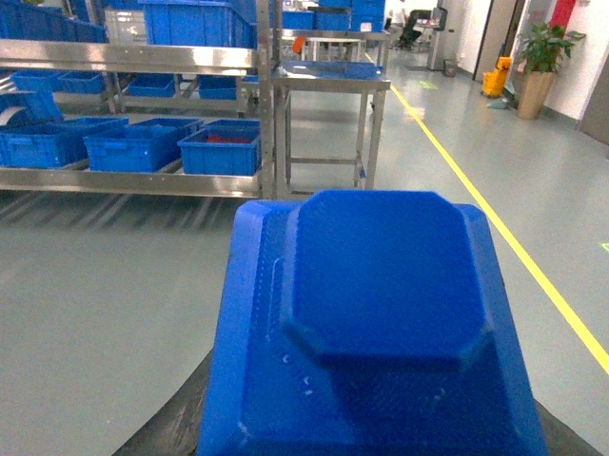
Query: Is the spot at <156, 32> or is the spot at <61, 139> the farther one from the camera? Answer in JSON.
Result: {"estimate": "spot at <61, 139>"}
Query: Along the viewing direction, how far away is the spot at <263, 252> (centimetres)? Answer in JSON.
Result: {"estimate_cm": 7}
Query: More than 10 centimeters between the camera and the spot at <266, 211>? Answer in JSON.
Result: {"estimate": false}
Query: Depth to the spot at <35, 20>, please. (Unit: centimetres) Answer in JSON.
Result: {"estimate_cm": 168}
Query: Please tell me the depth of the spot at <192, 25> as seen from the camera. (Unit: centimetres) Answer in JSON.
Result: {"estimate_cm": 147}
Query: What distance separates the spot at <152, 55> from the camera (centimetres)? Answer in JSON.
Result: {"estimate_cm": 150}
Query: How distant is the spot at <156, 32> from the spot at <35, 20> (centimetres)? Answer in JSON.
Result: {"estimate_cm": 65}
